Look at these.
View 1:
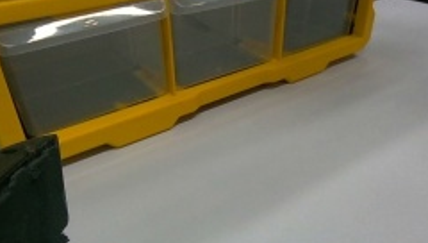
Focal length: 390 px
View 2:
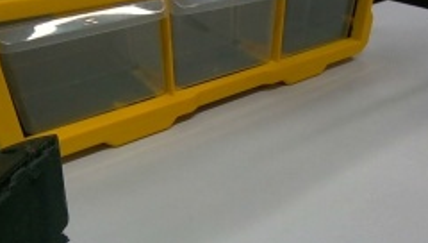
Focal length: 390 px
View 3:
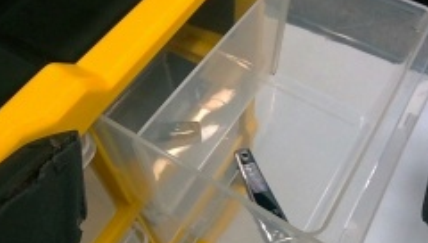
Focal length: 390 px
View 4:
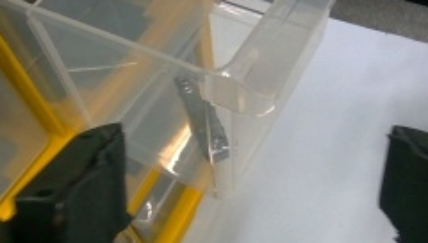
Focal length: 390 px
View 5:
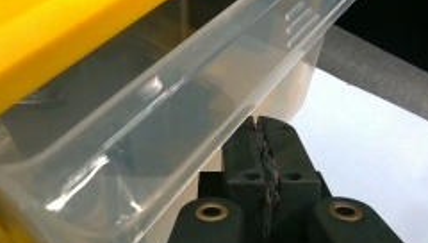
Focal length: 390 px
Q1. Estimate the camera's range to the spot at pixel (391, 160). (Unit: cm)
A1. 41.2 centimetres

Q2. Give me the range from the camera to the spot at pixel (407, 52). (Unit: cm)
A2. 130.0 centimetres

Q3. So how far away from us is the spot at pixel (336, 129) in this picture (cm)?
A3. 43.7 centimetres

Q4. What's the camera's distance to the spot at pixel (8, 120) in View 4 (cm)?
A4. 15.8 centimetres

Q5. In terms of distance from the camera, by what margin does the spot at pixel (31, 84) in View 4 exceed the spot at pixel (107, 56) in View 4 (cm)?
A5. 4.2 centimetres

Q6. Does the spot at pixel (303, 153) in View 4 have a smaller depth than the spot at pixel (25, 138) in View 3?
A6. no

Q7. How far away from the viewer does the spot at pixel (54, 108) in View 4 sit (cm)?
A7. 16.6 centimetres

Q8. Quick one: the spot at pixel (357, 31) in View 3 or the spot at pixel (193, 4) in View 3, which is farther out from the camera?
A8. the spot at pixel (357, 31) in View 3

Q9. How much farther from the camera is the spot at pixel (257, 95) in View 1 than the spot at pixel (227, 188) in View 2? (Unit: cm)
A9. 11.3 centimetres

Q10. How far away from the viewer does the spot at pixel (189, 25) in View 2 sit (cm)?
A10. 31.8 centimetres

